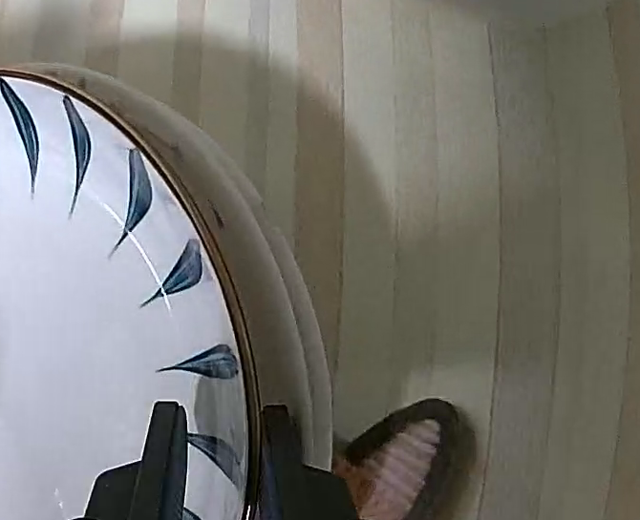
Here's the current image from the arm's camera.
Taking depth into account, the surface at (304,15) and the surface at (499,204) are 84 mm apart.
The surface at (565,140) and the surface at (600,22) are 40 mm apart.
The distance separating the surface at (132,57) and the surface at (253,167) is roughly 64 mm.
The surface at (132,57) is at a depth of 193 mm.
